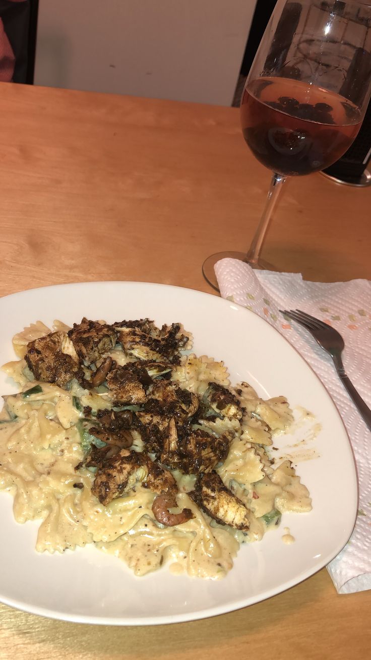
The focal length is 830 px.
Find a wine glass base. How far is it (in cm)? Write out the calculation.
Pixel: (230, 255)
Edges: (202, 269), (267, 261)
Size in the image = √((267 − 202)² + (269 − 261)²) = 65 px
Physical size ≈ 5.7 cm
Distance = focal length × physical size / size in the image = 830 × 5.7 / 65 = 72.8 cm
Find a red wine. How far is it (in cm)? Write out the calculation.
Pixel: (296, 125)
Edges: (241, 111), (353, 139)
Size in the image = √((353 − 241)² + (139 − 111)²) = 115 px
Physical size ≈ 8.5 cm
Distance = focal length × physical size / size in the image = 830 × 8.5 / 115 = 61.3 cm
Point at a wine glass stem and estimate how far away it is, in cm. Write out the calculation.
Pixel: (264, 219)
Edges: (250, 264), (280, 174)
Size in the image = √((280 − 250)² + (264 − 174)²) = 95 px
Physical size ≈ 8.0 cm
Distance = focal length × physical size / size in the image = 830 × 8.0 / 95 = 69.9 cm
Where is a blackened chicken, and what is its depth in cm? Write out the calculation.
Pixel: (220, 502)
Edges: (196, 480), (248, 528)
Size in the image = √((248 − 196)² + (528 − 480)²) = 71 px
Physical size ≈ 4.2 cm
Distance = focal length × physical size / size in the image = 830 × 4.2 / 71 = 49.1 cm
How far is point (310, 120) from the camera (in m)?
0.60
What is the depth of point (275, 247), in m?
0.77
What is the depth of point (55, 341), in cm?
54.7
